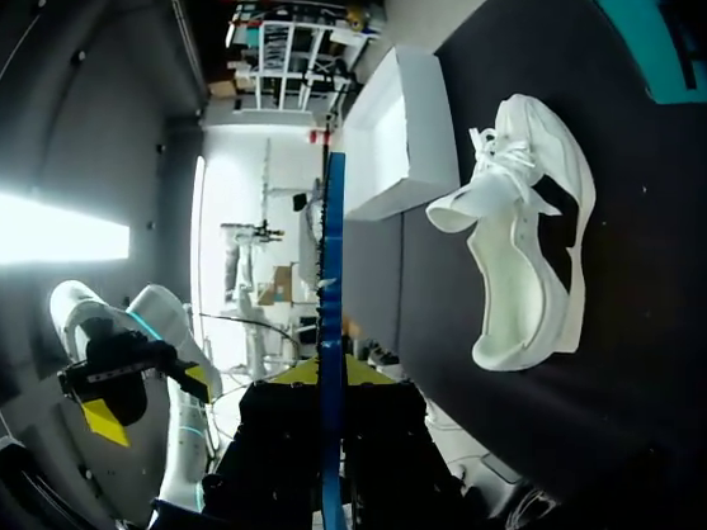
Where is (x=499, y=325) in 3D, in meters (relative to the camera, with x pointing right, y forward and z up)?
(0.149, 0.241, -0.061)

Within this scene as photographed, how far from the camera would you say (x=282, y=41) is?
7.924ft

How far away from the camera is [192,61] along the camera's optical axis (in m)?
2.714

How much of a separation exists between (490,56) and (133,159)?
437.6 centimetres

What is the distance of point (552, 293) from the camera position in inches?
7.07

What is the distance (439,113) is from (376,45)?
3138 mm

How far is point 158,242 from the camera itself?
3.849m

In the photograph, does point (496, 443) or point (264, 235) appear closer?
point (496, 443)

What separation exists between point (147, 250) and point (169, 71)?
9.651ft

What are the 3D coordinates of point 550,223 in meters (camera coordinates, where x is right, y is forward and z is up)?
(0.177, 0.191, 0.036)

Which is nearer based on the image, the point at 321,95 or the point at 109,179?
the point at 109,179

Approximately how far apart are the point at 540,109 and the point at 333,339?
29.4 centimetres

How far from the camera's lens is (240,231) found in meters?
1.562

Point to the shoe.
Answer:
(524, 266)

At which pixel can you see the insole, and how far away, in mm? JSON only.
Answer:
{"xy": [331, 317], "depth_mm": 89}

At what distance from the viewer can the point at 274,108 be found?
4.192m

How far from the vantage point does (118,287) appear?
261.7cm

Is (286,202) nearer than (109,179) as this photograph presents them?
No

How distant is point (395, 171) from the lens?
625 mm
